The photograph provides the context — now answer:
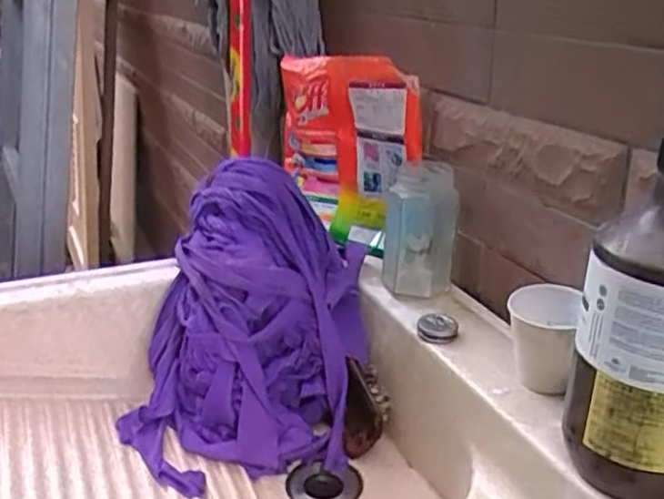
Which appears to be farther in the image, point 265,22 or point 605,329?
point 265,22

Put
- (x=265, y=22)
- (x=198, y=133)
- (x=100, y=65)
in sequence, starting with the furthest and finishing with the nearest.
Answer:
(x=100, y=65)
(x=198, y=133)
(x=265, y=22)

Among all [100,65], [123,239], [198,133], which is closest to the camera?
[198,133]

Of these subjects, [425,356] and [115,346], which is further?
[115,346]

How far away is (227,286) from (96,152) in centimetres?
145.8

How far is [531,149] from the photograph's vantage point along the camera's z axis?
1.774 feet

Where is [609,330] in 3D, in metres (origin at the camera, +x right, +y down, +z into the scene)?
(0.149, 0.043, 0.370)

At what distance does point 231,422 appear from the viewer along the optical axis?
590 mm

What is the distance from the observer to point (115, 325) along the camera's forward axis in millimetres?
652

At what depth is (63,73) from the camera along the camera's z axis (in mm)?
1045

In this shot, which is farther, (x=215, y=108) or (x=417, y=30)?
(x=215, y=108)

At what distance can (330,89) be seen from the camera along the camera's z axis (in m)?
0.68

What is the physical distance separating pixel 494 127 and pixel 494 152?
0.067 ft

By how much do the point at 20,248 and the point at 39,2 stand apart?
0.45 meters

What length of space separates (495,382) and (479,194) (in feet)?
0.58

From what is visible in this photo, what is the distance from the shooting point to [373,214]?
2.393ft

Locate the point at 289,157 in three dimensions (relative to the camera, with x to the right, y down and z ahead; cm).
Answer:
(-4.6, -10.1, 75.5)

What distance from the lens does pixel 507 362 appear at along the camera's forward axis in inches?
21.03

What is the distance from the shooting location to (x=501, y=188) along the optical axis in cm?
57.7

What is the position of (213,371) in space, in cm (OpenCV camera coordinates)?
(-10.2, 10.4, 58.9)

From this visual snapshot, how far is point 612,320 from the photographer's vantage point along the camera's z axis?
366 mm

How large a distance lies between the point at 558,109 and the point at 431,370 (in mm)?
269

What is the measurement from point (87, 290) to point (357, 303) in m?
0.25
